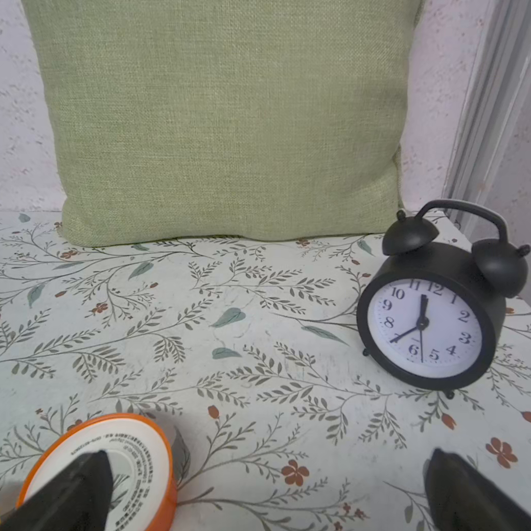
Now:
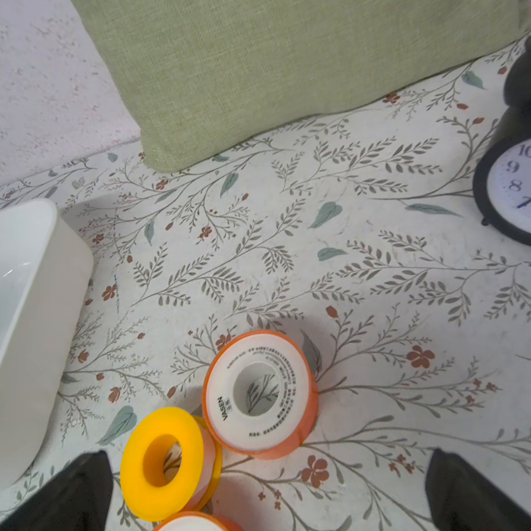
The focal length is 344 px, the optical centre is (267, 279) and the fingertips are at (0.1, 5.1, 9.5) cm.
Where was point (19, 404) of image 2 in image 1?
out of view
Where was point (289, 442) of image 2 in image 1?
out of view
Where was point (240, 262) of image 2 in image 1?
[128, 344]
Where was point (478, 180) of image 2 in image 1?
[360, 311]
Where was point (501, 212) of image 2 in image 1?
[378, 344]
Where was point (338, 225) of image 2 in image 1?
[238, 329]
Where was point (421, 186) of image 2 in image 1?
[317, 313]
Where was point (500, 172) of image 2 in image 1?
[378, 308]
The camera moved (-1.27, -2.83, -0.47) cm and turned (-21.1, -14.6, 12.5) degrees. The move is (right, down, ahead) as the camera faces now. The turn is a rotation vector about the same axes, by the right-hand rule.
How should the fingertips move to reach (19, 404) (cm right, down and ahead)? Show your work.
In image 1: out of view, so can't triangulate
Estimated depth ≈ 25.0 cm
Right of the camera ≈ -18.1 cm
Down from the camera ≈ 8.5 cm
From the fingertips = (right, down, depth) - fingertips = (-18.1, 8.5, 25.0) - (0.1, 5.1, 9.5) = (-18.2, 3.4, 15.5) cm
Would closing now pinch that exact spot? no
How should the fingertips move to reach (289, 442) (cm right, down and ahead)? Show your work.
In image 1: out of view, so can't triangulate
Estimated depth ≈ 20.2 cm
Right of the camera ≈ 1.3 cm
Down from the camera ≈ 9.0 cm
From the fingertips = (right, down, depth) - fingertips = (1.3, 9.0, 20.2) - (0.1, 5.1, 9.5) = (1.2, 3.9, 10.7) cm
Would closing now pinch that exact spot? no
